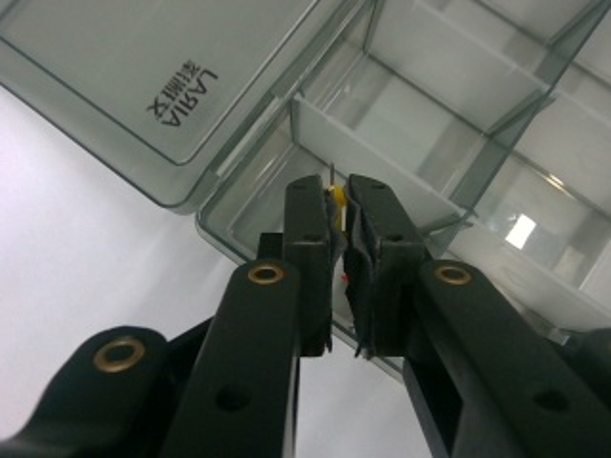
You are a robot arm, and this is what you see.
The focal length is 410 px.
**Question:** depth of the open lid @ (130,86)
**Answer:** Its depth is about 15.5 cm.

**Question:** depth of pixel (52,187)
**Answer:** Its depth is about 16.2 cm.

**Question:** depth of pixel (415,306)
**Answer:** Its depth is about 7.8 cm.

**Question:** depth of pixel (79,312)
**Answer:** Its depth is about 15.6 cm.

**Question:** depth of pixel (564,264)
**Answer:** Its depth is about 16.1 cm.

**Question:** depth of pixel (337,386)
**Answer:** Its depth is about 15.5 cm.

